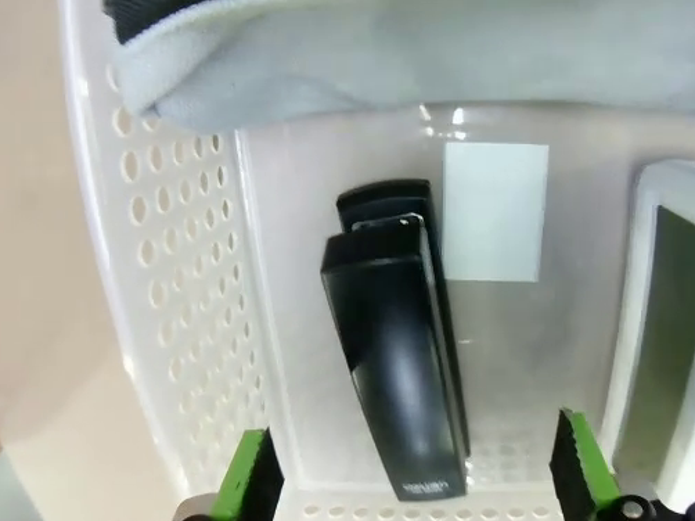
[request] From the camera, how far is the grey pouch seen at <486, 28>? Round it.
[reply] approx. 10 centimeters
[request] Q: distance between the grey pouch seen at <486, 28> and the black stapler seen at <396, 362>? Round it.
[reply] approx. 10 centimeters
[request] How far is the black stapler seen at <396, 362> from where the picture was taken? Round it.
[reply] approx. 15 centimeters
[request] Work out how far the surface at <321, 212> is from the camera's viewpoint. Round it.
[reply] approx. 18 centimeters
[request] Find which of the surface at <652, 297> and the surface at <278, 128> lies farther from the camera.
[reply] the surface at <278, 128>
